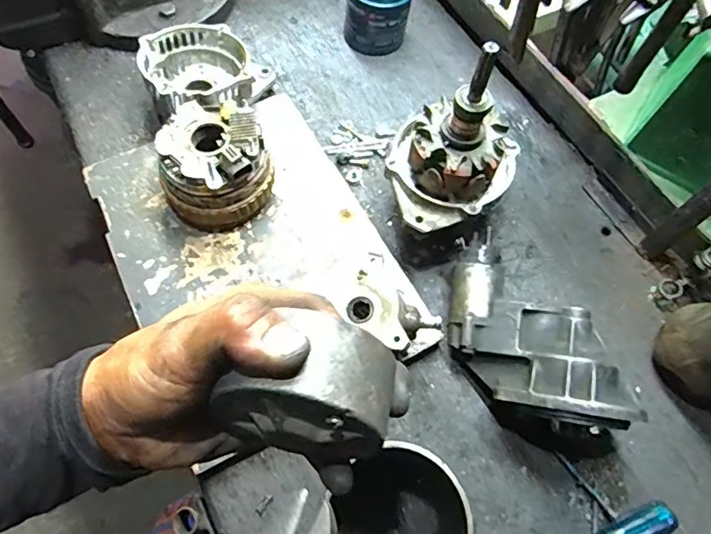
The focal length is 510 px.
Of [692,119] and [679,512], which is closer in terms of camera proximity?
[679,512]

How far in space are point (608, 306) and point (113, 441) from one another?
21.00 inches

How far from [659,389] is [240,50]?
2.126 feet

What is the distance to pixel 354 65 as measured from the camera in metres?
0.75

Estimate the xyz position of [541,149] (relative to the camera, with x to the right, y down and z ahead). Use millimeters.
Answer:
(252, -160, 694)

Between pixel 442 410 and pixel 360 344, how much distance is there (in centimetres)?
34.7

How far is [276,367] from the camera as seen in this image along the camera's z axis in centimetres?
19.7

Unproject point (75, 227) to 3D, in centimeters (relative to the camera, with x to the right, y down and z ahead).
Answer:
(-87.1, -12.3, 156.6)

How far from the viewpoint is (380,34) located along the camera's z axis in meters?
0.72

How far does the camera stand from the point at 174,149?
1.673 ft

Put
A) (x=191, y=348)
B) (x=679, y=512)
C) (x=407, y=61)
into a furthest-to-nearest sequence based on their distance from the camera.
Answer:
(x=407, y=61) → (x=679, y=512) → (x=191, y=348)

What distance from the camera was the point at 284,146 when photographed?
2.102 feet

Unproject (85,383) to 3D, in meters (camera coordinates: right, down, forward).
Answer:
(-0.124, 0.053, 0.236)

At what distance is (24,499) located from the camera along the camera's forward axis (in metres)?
0.26

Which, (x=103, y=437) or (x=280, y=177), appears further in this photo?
(x=280, y=177)

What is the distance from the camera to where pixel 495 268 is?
0.54 meters

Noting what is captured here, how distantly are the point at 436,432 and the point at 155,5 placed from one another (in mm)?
679

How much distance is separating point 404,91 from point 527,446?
0.48m

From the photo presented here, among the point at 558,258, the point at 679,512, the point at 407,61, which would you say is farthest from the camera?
the point at 407,61

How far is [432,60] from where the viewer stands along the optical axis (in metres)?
0.76

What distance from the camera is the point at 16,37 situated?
2.206ft

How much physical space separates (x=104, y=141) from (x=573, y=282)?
0.61 m

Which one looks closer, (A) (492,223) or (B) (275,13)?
(A) (492,223)
